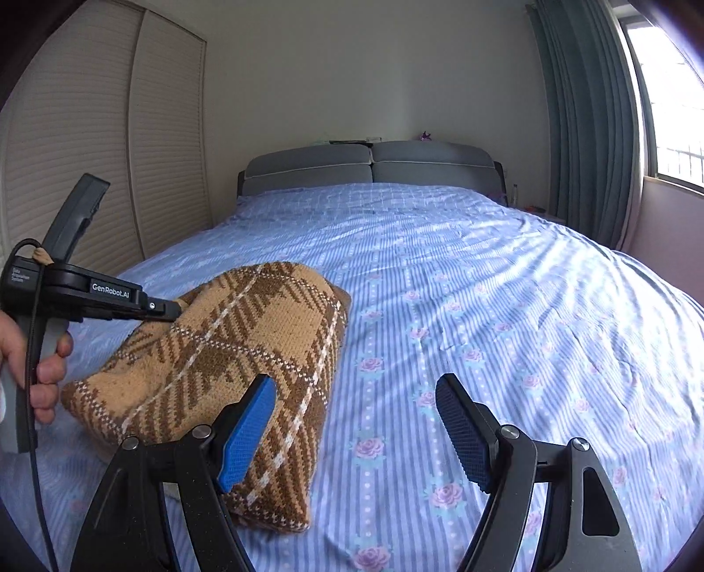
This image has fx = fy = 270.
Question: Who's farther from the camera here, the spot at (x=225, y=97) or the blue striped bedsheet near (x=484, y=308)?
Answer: The spot at (x=225, y=97) is deeper.

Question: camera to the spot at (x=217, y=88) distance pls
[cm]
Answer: The camera is 157.4 cm from the spot at (x=217, y=88).

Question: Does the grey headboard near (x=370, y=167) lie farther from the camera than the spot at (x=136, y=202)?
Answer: Yep

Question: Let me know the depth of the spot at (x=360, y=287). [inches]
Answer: I'd say 15.2 in.

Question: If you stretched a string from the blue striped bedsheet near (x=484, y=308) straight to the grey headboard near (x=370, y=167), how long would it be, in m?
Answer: Roughly 1.590 m in a straight line.

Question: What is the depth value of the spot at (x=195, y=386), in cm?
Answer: About 13.8 cm.

